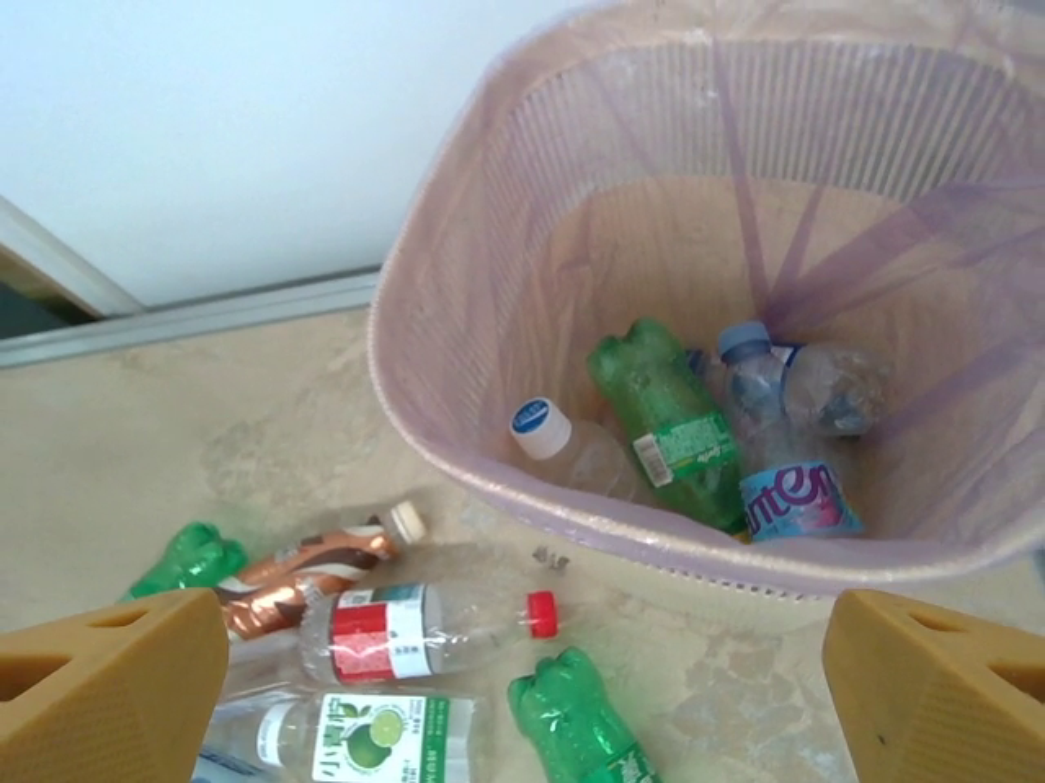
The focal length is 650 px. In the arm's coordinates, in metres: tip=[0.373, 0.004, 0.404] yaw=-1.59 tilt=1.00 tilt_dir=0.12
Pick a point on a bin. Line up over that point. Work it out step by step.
Bin: at (490, 473)
Where the gripper would land: (655, 725)
Error right in the image ≈ -0.032 m
Error up in the image ≈ 0.062 m
Image right, in the arm's axes = (cos(yaw), sin(yaw)) = (cos(-1.59), sin(-1.59)) = (-0.019, -1.000)
Image up, in the arm's axes = (-sin(yaw), cos(yaw)) = (1.000, -0.019)
Move = error right × image right + error up × image up = -0.032 × (-0.019, -1.000) + 0.062 × (1.000, -0.019) = (0.063, 0.031) m
Goal = tip + move = (0.373, 0.004) + (0.063, 0.031) = (0.436, 0.035) m
Distance to move = √(0.063² + 0.031²) = 0.070 m
Lined up to begin with (within 0.02 m)? 0.070 ≥ 0.02, so no
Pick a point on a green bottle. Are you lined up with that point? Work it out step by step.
Green bottle: at (662, 416)
Where the gripper would land: (655, 725)
Error right in the image ≈ 0.026 m
Error up in the image ≈ 0.162 m
Image right, in the arm's axes = (cos(yaw), sin(yaw)) = (cos(-1.59), sin(-1.59)) = (-0.019, -1.000)
Image up, in the arm's axes = (-sin(yaw), cos(yaw)) = (1.000, -0.019)
Move = error right × image right + error up × image up = 0.026 × (-0.019, -1.000) + 0.162 × (1.000, -0.019) = (0.162, -0.029) m
Goal = tip + move = (0.373, 0.004) + (0.162, -0.029) = (0.535, -0.025) m
Distance to move = √(0.162² + (-0.029)²) = 0.165 m
Lined up (within 0.02 m)? 0.165 ≥ 0.02, so no
